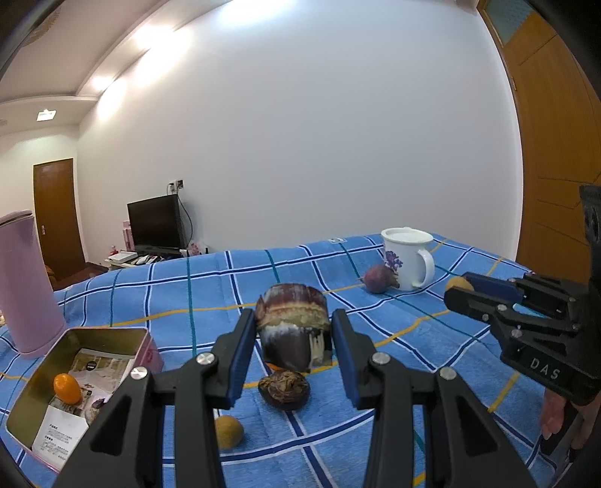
lens-to-surface at 181,372 distance	2.6 inches
the surface at 326,77 distance to camera	41.6 inches
the surface at 163,133 distance from the surface at 181,372	85.6 inches
est. distance the surface at 239,131 to the surface at 334,111	25.5 inches
the surface at 239,131 distance to camera	53.2 inches
camera depth of the surface at 276,237	58.8 inches
range the surface at 276,237 to the surface at 326,77	43.0 inches
nearer to lens (the surface at 334,111 / the surface at 163,133)	the surface at 334,111
